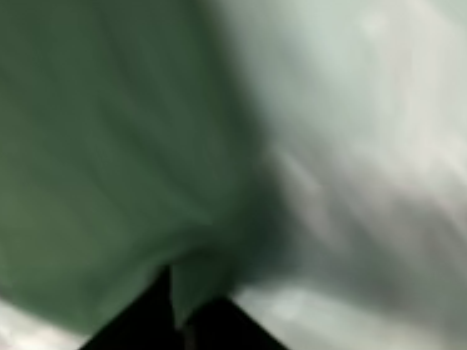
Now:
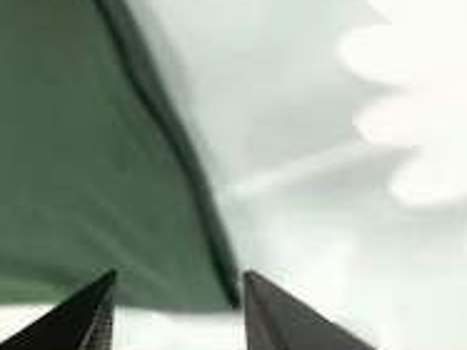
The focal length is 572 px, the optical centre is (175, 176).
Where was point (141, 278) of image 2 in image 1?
moved
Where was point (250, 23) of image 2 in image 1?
out of view
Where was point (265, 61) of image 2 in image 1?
out of view
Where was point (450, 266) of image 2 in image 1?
out of view
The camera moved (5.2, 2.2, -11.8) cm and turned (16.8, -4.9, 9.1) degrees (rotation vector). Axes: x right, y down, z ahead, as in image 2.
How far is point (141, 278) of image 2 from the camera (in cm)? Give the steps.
In image 1: it moved, so can't triangulate
Depth by eye ≈ 27.6 cm
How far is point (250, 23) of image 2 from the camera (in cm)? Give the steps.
In image 1: out of view, so can't triangulate
Depth by eye ≈ 18.1 cm
